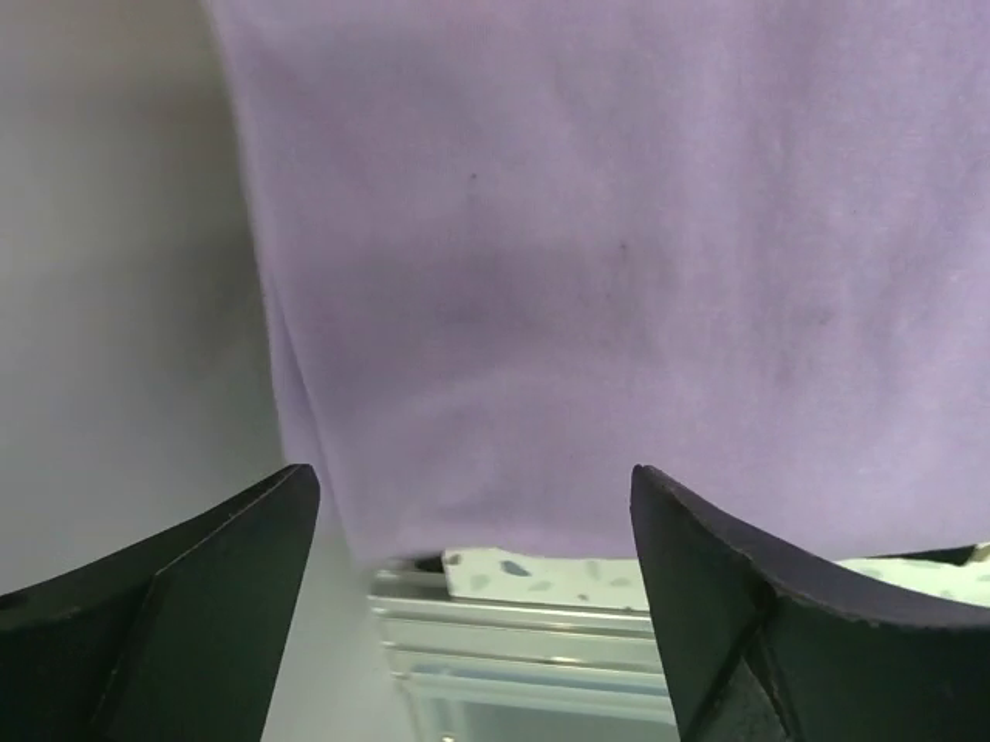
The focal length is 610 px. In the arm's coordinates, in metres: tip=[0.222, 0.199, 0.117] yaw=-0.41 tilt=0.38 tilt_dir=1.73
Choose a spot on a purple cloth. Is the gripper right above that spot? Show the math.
Purple cloth: at (579, 240)
Spot straight below the gripper: (526, 334)
Error right in the image ≈ 0.017 m
Error up in the image ≈ 0.037 m
Image right, in the arm's axes = (cos(yaw), sin(yaw)) = (cos(-0.41), sin(-0.41)) = (0.917, -0.399)
Image up, in the arm's axes = (-sin(yaw), cos(yaw)) = (0.399, 0.917)
Move = error right × image right + error up × image up = 0.017 × (0.917, -0.399) + 0.037 × (0.399, 0.917) = (0.030, 0.027) m
New position = tip + move = (0.222, 0.199) + (0.030, 0.027) = (0.252, 0.226) m
Distance to move = √(0.030² + 0.027²) = 0.040 m
Lined up (within 0.02 m)? 0.040 ≥ 0.02, so no
